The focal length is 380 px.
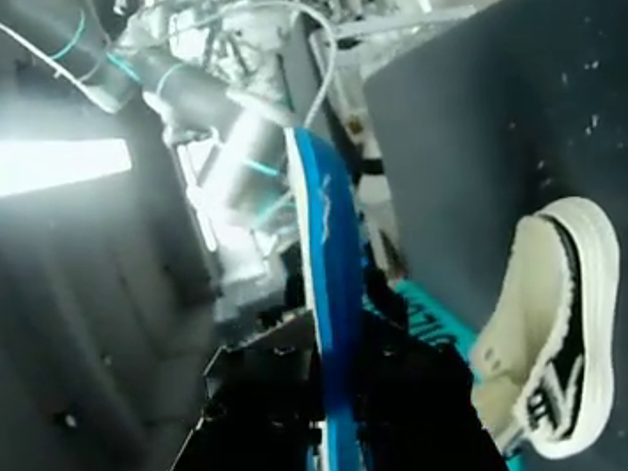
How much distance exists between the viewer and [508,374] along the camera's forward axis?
0.927 feet

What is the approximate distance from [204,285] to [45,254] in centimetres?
405.2

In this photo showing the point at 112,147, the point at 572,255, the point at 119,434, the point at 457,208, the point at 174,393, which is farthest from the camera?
the point at 174,393

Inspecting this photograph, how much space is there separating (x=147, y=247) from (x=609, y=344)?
5951 mm

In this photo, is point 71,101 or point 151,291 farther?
point 151,291

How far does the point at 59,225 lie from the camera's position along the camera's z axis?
3184mm

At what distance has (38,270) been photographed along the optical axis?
2.50 m

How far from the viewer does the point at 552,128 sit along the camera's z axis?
0.23m

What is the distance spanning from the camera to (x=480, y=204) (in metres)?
0.39

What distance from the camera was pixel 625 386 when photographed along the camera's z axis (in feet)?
0.68

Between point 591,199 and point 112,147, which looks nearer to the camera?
point 591,199

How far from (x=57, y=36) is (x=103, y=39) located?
10.7 cm

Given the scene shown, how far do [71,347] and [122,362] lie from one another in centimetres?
111.8

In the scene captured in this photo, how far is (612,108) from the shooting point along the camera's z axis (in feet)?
0.54

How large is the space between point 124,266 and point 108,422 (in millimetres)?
2255

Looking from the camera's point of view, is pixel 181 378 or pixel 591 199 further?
pixel 181 378

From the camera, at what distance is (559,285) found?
212 millimetres

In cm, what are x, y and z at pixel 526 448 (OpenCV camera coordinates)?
(29.9, 33.0, 42.2)

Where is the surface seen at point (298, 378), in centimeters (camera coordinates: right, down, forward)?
(-0.4, 3.5, 8.7)

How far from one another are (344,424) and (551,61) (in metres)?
0.26

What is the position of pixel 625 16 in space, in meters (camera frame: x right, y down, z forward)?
(0.171, -0.114, 0.124)

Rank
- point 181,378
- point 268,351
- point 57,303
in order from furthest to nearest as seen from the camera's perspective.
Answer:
point 181,378
point 57,303
point 268,351

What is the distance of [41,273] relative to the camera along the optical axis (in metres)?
2.52
